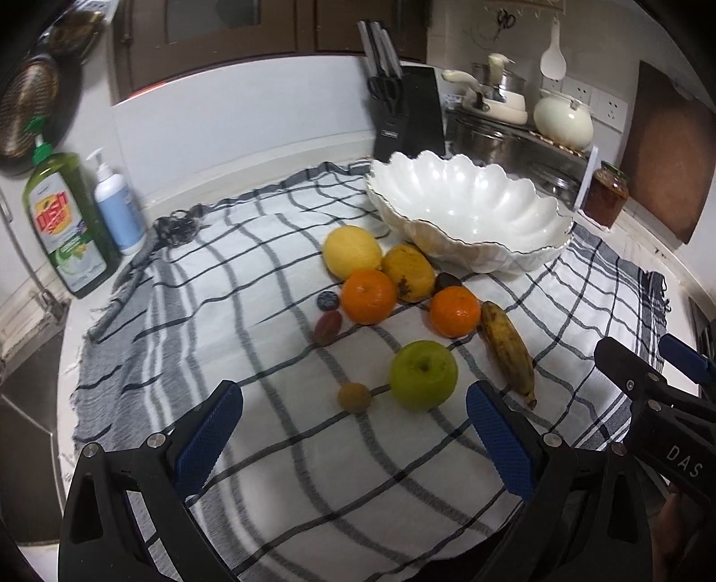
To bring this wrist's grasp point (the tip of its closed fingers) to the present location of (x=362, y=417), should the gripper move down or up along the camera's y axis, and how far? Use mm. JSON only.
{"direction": "down", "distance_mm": 47}

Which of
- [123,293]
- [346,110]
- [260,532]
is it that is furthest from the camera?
[346,110]

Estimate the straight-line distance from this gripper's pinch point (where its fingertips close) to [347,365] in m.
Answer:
0.089

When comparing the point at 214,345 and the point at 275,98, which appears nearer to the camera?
the point at 214,345

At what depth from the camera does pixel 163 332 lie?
23.0 centimetres

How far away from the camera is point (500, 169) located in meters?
0.381

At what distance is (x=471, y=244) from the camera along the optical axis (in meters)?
0.227

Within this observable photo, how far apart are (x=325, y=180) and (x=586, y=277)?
0.461 meters

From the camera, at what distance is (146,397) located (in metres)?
0.182

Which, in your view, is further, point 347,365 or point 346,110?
point 346,110

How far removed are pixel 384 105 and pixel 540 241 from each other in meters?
0.404

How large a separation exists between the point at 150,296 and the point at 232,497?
258mm

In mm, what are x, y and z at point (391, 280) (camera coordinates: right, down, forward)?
(32, -20, 239)

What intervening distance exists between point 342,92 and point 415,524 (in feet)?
2.194

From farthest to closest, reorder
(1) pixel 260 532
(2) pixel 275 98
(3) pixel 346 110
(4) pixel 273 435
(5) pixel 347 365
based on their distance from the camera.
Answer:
1. (3) pixel 346 110
2. (2) pixel 275 98
3. (5) pixel 347 365
4. (4) pixel 273 435
5. (1) pixel 260 532

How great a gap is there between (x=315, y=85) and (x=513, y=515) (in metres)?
0.672

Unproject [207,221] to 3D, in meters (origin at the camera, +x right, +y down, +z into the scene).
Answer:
(-0.231, -0.129, 0.374)

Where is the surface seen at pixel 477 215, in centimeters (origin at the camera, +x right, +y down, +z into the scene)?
(19.2, -13.9, 38.5)

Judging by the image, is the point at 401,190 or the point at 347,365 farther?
the point at 401,190

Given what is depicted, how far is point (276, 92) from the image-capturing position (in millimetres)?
383

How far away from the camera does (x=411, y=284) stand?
23.8 centimetres

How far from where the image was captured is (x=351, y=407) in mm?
181

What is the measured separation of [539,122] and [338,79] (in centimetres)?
46.9

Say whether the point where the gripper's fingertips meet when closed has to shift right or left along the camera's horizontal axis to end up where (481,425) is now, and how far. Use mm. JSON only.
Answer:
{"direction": "right", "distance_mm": 49}

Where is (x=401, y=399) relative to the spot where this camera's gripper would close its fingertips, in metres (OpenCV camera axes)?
(0.031, 0.029, 0.043)

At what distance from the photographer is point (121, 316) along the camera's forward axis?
0.816 ft

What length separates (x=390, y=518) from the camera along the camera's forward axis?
0.136 m
